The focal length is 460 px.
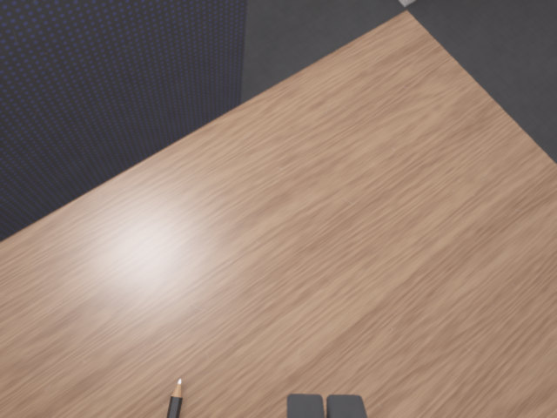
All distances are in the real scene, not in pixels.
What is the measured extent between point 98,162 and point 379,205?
2.247ft

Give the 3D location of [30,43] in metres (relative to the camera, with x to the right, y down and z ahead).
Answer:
(-0.322, -0.215, 0.601)

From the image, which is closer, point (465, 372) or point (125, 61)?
point (465, 372)

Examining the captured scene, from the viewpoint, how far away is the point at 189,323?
1.206 feet

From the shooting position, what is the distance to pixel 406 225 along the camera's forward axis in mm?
418

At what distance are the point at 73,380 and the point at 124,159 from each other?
700mm

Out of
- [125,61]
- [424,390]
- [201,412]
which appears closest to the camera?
[201,412]

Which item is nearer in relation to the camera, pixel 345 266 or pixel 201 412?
pixel 201 412

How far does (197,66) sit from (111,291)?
0.606m

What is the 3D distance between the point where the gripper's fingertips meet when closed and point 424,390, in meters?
0.280

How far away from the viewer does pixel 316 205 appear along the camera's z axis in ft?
1.364

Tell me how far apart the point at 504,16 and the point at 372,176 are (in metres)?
1.333

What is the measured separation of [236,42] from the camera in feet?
2.923

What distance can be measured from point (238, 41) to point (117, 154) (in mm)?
335

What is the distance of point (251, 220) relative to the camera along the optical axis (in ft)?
1.324

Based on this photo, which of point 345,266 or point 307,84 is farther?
point 307,84

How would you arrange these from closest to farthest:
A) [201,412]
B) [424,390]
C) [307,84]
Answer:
[201,412] < [424,390] < [307,84]

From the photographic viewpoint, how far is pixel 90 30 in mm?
647

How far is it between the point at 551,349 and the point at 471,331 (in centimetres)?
7.1

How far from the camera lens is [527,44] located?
1.429 m

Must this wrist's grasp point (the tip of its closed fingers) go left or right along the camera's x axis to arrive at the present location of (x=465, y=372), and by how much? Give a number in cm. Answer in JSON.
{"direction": "right", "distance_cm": 14.0}

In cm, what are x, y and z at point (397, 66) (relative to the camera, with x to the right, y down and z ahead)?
(12.3, -14.7, 48.0)

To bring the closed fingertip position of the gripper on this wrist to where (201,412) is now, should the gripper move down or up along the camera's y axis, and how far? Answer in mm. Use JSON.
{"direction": "down", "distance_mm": 97}

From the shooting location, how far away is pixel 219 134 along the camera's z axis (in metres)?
0.430

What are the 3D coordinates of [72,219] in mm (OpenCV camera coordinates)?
(-172, 8, 386)

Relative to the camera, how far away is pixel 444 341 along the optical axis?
0.385 metres

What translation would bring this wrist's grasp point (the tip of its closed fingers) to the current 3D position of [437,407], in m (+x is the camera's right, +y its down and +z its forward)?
(0.113, 0.102, 0.240)
